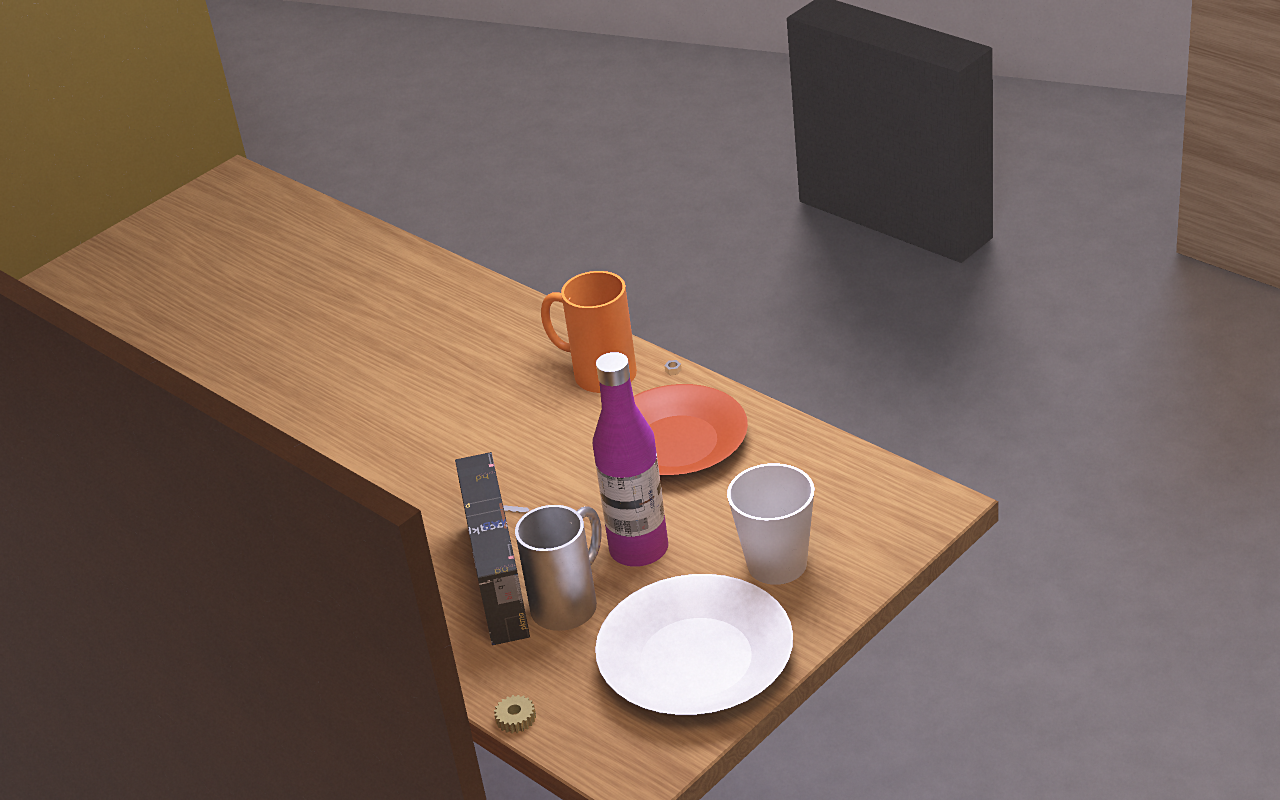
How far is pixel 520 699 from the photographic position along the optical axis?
74.07 inches

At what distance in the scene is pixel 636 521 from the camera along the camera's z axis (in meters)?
1.99

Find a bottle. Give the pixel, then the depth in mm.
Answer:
(627, 470), 1949 mm

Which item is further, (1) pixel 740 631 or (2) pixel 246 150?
(2) pixel 246 150

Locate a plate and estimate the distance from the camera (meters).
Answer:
(694,644), 1.924 meters

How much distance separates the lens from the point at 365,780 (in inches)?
65.05

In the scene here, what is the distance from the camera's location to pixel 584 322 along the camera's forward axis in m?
2.20

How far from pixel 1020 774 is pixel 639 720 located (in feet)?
4.07

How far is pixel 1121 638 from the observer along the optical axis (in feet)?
10.29

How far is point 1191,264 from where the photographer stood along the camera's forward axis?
3.89 m

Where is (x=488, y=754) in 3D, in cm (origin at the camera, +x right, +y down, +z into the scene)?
(-22.8, 53.5, 308.7)

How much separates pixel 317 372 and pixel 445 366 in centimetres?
14.9

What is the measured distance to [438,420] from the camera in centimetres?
224.7

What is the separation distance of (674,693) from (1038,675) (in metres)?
1.35

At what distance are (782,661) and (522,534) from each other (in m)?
0.28

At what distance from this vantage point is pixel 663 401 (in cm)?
220.9

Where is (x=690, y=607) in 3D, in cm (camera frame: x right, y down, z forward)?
(4.8, 19.8, 195.8)

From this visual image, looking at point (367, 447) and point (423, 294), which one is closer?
point (367, 447)

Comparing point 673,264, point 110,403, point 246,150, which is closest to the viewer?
point 110,403
